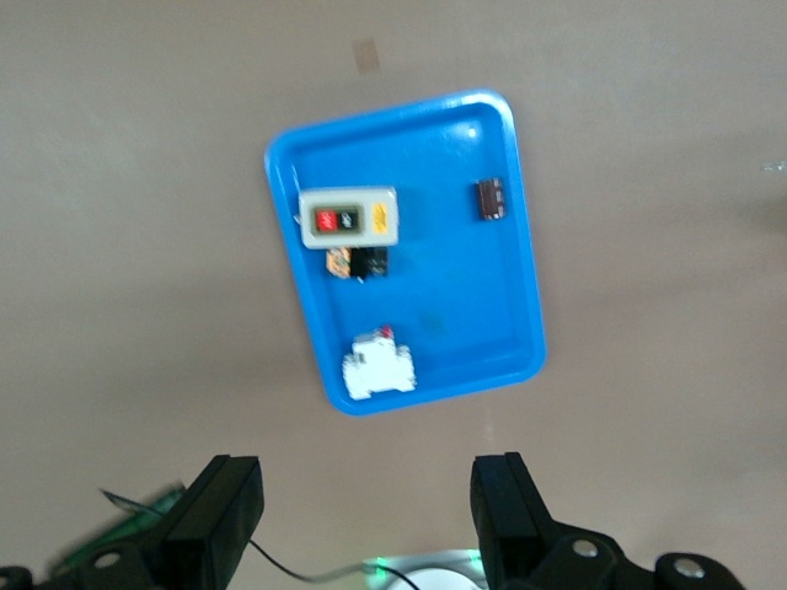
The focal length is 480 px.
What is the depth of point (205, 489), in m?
0.144
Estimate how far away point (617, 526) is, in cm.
66.8
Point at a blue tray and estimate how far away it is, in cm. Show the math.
Location: (458, 295)
Edge pixels: (382, 111), (445, 398)
Apparent span = sqrt((445 - 382)**2 + (398 - 111)**2) = 294 px
Actual span ~ 33.0 cm
Depth = focal length * actual span / apparent span = 480 * 33.0 / 294 = 53.9 cm
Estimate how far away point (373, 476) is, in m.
0.631
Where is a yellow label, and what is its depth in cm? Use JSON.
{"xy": [378, 212], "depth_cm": 48.8}
